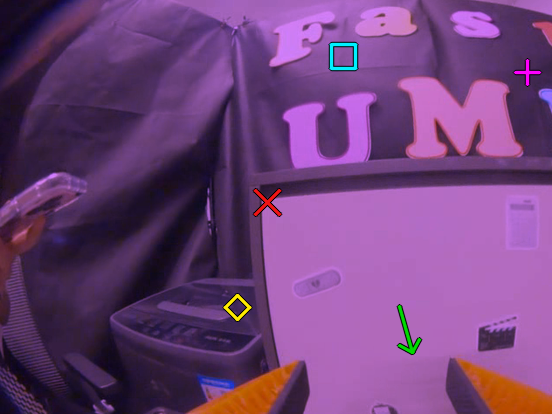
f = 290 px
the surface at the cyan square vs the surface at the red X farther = The surface at the cyan square
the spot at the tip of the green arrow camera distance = 210 mm
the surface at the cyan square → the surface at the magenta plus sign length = 599 mm
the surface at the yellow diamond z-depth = 531 mm
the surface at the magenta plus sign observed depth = 538 mm
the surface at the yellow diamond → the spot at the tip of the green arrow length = 386 mm
